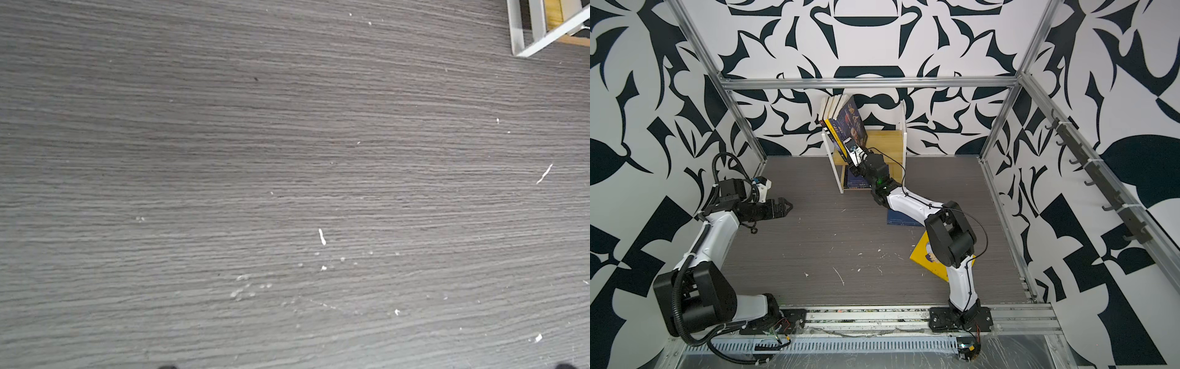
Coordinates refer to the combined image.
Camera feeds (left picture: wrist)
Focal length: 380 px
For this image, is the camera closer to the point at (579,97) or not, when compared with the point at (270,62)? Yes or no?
no
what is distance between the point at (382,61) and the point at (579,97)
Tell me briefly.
About 18.3 cm apart.
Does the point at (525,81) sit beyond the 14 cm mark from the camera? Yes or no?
yes
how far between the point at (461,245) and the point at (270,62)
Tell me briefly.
Just about 17.4 cm.
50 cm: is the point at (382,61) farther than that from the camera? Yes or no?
no
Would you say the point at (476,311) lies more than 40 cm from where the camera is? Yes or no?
no
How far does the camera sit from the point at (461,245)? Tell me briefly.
Roughly 25.1 cm from the viewpoint.
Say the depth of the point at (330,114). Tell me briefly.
The camera is 24.9 cm from the point at (330,114).
